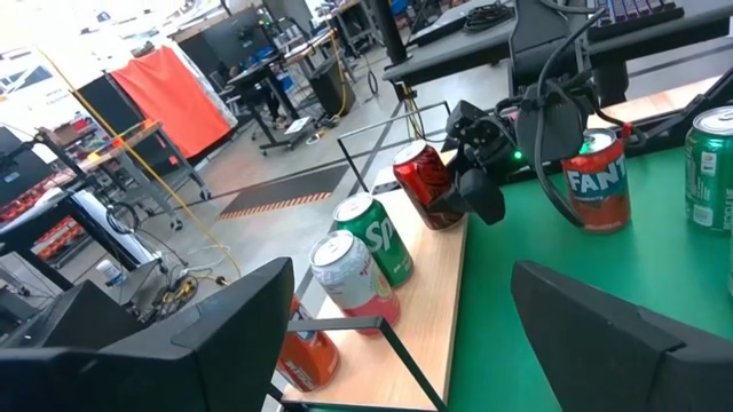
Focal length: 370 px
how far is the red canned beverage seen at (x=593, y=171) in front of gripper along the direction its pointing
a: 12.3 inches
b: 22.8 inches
a

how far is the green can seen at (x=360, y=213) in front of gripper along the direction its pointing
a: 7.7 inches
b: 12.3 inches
b

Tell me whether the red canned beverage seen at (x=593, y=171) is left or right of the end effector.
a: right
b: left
a

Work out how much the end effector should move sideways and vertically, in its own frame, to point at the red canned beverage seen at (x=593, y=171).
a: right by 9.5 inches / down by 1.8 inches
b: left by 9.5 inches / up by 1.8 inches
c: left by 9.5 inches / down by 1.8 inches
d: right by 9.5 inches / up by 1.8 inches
a

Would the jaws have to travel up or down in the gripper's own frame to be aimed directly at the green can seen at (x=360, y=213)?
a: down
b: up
a

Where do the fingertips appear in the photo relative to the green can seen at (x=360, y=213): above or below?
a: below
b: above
a

